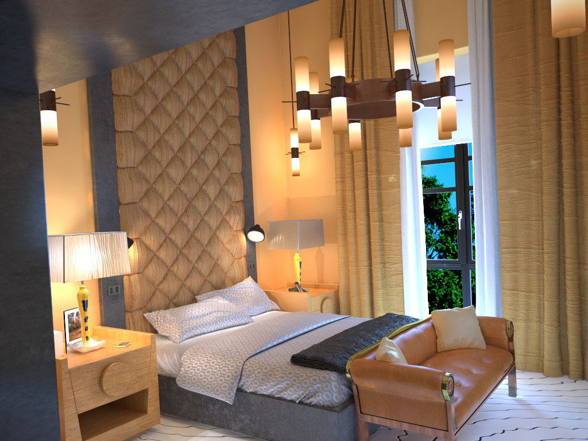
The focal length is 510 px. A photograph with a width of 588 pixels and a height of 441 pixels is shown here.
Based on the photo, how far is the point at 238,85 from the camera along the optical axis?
17.5 feet

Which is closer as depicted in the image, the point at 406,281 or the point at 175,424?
the point at 175,424

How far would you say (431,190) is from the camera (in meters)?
5.34

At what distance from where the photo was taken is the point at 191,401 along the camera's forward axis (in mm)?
3636

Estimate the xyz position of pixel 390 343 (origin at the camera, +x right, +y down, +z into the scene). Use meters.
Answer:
(0.60, 0.70, 3.19)

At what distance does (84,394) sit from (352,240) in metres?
3.08

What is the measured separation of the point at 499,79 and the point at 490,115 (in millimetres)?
317

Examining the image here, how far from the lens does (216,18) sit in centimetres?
158

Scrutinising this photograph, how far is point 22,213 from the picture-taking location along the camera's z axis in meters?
2.31

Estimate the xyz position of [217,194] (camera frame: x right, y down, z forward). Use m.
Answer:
(-0.76, -0.36, 5.03)

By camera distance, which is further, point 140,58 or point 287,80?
point 287,80

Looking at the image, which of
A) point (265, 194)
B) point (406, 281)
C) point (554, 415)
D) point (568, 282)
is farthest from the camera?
point (265, 194)

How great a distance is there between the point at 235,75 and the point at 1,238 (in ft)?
11.4

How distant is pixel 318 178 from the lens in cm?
583

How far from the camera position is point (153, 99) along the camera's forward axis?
437 centimetres

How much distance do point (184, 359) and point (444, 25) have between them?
12.7ft

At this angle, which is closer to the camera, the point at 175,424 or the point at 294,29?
the point at 175,424

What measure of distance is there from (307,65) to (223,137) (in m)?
2.03

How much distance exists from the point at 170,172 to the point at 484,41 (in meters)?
3.06

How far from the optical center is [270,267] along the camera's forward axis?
5803 millimetres

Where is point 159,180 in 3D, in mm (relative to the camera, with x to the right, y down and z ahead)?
(-1169, -439, 4421)

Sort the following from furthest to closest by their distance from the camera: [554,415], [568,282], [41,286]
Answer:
[568,282]
[554,415]
[41,286]

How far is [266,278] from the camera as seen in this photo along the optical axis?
18.8 ft
